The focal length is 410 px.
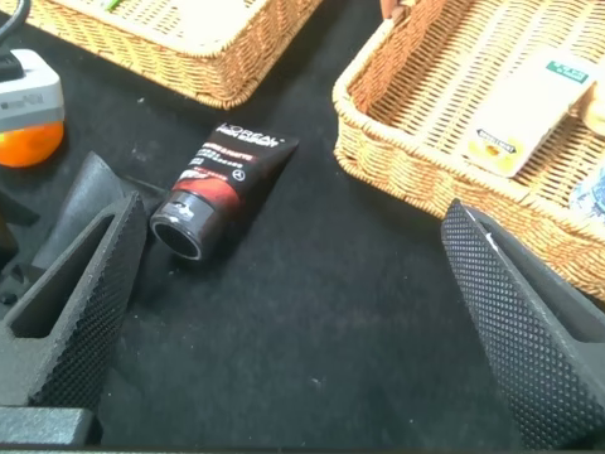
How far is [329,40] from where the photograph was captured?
0.382 metres

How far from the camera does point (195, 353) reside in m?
0.280

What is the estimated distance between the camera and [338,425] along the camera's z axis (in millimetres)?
255

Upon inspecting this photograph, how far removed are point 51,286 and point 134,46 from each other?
335mm

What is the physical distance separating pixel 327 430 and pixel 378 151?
18.3 cm

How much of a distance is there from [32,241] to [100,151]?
9.8 cm

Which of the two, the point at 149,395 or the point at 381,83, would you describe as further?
the point at 381,83

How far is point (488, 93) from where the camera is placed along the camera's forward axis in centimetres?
34.0

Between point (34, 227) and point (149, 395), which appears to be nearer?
point (149, 395)

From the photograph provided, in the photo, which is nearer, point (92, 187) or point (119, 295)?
point (119, 295)

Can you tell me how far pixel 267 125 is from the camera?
1.155ft

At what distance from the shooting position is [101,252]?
94 millimetres

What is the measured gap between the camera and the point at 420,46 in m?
0.360

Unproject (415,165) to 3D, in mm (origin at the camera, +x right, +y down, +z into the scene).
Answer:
(71, -39, 271)

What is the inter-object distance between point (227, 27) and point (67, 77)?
181 mm

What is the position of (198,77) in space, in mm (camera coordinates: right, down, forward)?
(-89, -127, 342)

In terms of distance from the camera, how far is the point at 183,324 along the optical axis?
28.9 cm
